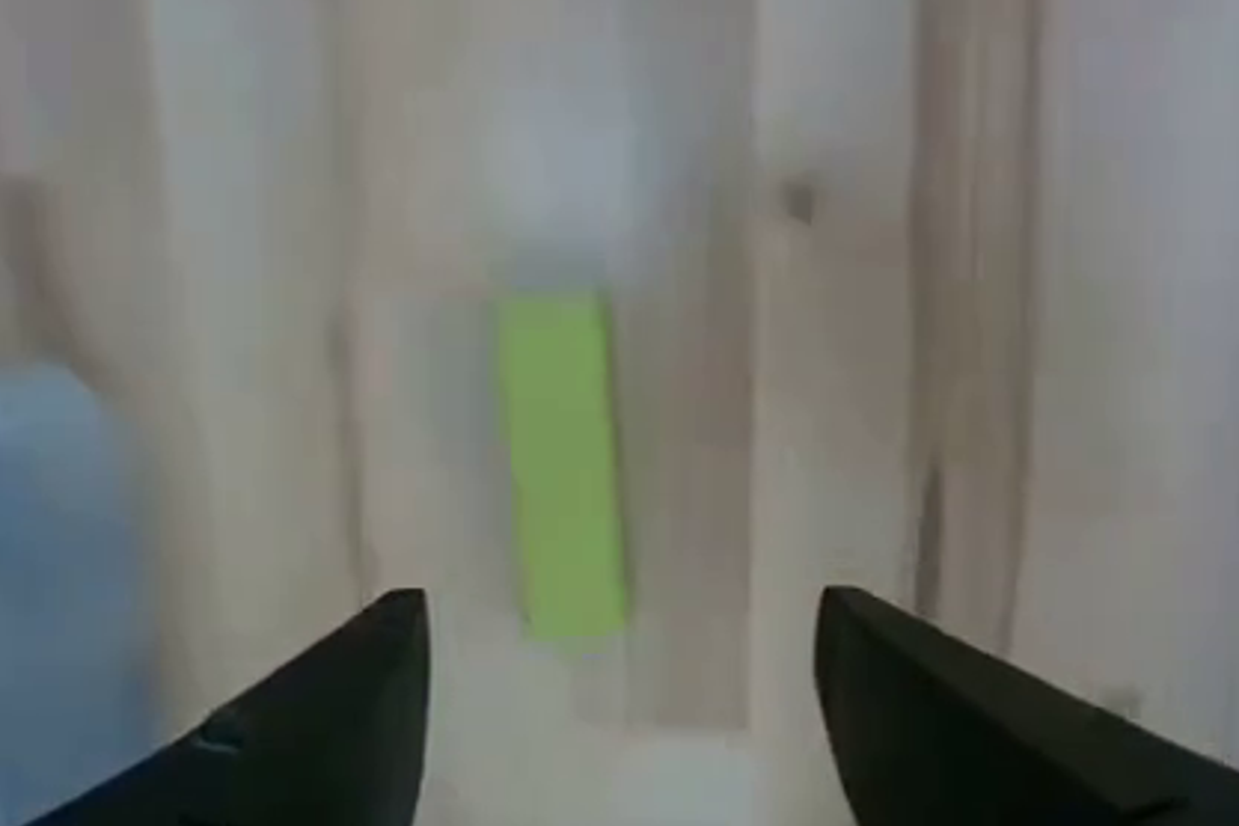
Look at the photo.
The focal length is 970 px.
length the yellow-green block please
Use cm.
Answer: about 8.0cm
How wide is the yellow-green block, for grasping purposes (cm)?
Answer: about 2.3cm
what is distance of the yellow-green block to the camera
Use cm.
Answer: about 21.7cm
